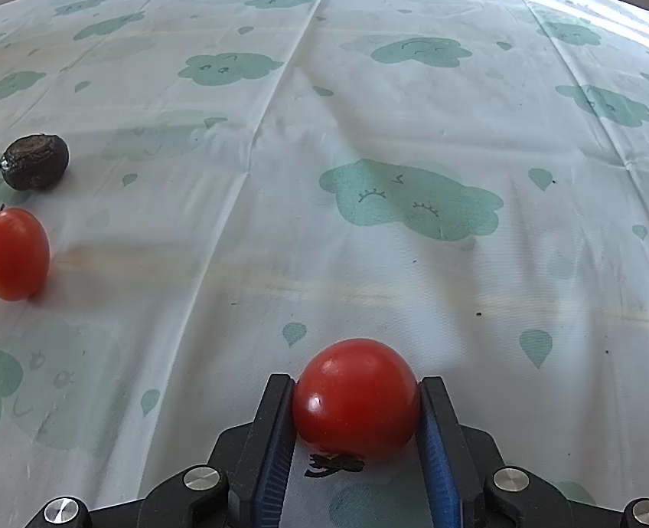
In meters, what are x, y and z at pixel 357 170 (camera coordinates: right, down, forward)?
(0.013, -0.039, 0.194)

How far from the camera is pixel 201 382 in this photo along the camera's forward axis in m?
0.134

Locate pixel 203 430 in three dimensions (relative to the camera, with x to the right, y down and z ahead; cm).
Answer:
(-3.5, 4.7, 12.4)

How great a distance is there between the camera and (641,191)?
185 millimetres

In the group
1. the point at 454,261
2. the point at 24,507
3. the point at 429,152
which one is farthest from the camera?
the point at 429,152

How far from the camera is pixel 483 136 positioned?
0.211 m

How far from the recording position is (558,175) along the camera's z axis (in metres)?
0.192

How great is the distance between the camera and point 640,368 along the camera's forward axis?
5.05 inches

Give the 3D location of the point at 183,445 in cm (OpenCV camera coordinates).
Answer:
(-4.0, 5.0, 12.1)

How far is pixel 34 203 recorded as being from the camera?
0.192 metres

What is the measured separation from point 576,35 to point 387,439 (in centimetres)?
36.3

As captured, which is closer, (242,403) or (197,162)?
(242,403)

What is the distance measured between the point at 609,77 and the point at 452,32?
11.7cm

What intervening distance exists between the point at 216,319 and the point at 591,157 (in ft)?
0.617

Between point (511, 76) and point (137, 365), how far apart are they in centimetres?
25.4

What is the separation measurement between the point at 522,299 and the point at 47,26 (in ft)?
1.602

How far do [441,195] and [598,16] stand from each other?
0.345m

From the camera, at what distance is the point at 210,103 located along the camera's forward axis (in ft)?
0.774

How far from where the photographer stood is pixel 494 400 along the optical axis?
12.6 cm

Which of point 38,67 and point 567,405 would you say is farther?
point 38,67

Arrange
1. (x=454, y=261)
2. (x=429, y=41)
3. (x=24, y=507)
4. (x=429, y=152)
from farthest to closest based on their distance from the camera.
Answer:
(x=429, y=41) > (x=429, y=152) > (x=454, y=261) > (x=24, y=507)

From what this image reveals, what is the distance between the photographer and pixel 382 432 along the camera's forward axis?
10.0cm

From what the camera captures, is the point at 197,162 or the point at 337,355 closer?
the point at 337,355
